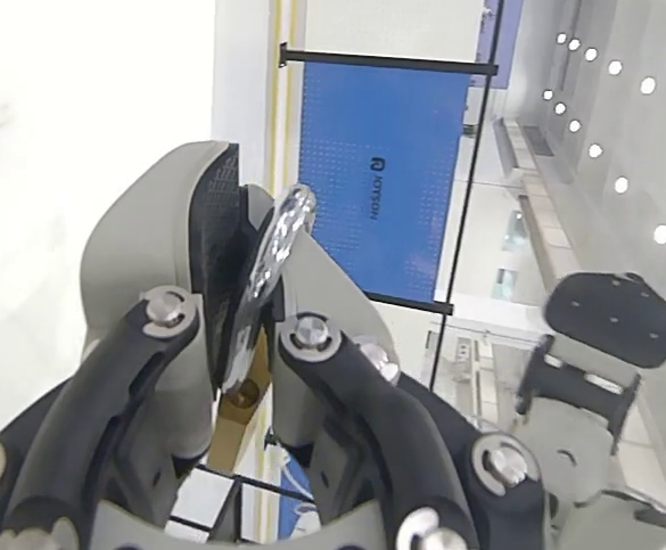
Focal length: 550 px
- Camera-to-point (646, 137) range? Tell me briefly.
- Looking through the camera, point (646, 137) is about 10.60 m away.
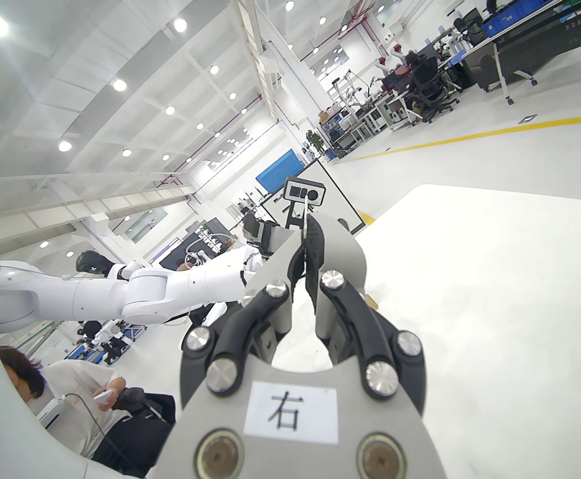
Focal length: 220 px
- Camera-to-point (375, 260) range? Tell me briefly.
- Looking through the camera, point (375, 260) is about 0.49 m away.
